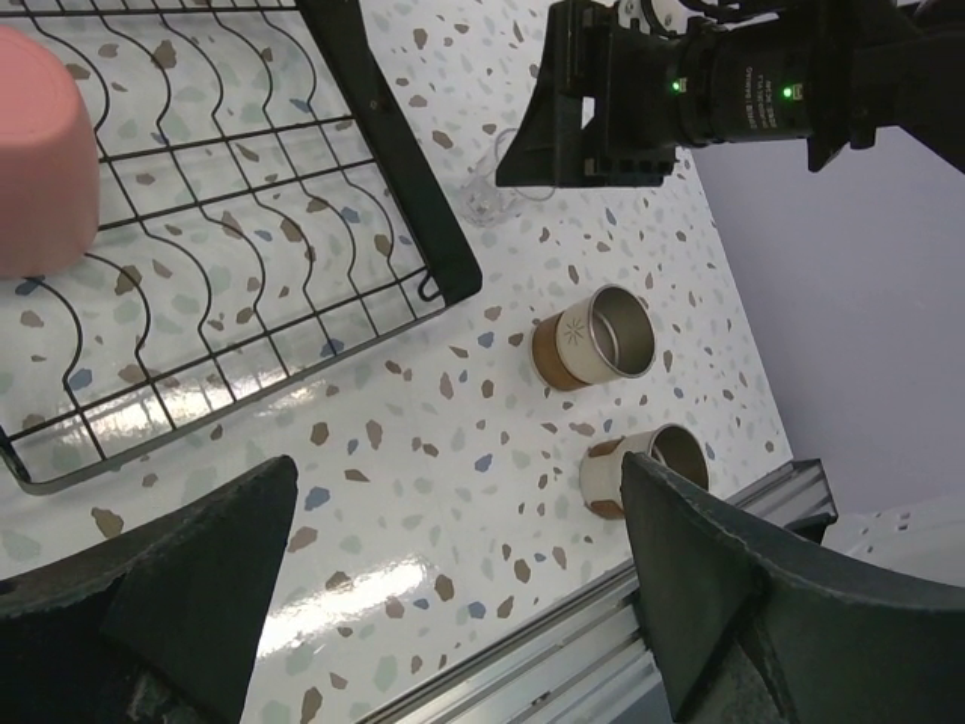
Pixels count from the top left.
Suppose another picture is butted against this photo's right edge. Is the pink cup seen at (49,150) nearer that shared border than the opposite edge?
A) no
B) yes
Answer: A
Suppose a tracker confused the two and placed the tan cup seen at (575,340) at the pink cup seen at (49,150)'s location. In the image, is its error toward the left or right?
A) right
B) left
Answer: B
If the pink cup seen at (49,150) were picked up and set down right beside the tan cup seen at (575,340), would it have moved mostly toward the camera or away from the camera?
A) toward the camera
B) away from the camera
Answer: B
